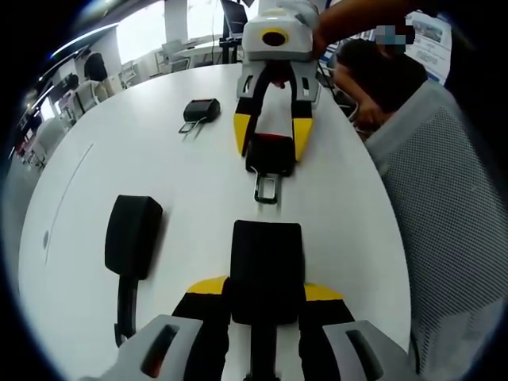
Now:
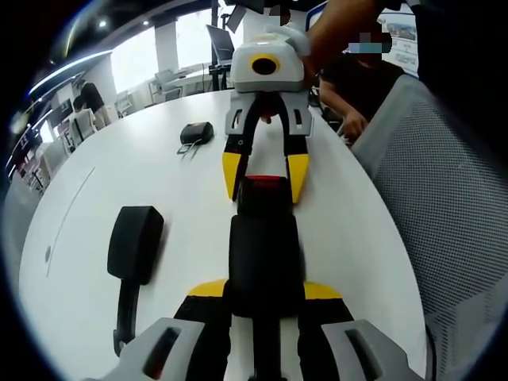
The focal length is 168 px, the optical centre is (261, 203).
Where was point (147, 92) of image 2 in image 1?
[153, 62]
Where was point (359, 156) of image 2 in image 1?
[371, 150]
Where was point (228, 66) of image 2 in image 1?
[240, 39]
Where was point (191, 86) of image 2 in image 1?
[200, 57]
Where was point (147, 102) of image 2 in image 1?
[152, 72]
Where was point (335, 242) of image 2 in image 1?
[340, 246]
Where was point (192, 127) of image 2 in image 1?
[197, 103]
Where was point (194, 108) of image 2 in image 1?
[201, 81]
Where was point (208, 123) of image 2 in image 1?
[214, 99]
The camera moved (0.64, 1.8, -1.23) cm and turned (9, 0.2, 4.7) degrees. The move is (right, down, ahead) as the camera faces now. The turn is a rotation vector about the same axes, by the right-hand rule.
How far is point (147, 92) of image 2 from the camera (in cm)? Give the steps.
In image 1: (153, 62)
Lens distortion: too large to triangulate
Depth ~ 263.9 cm
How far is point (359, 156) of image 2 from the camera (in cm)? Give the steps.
In image 1: (371, 150)
Lens distortion: too large to triangulate
Depth ~ 24.5 cm
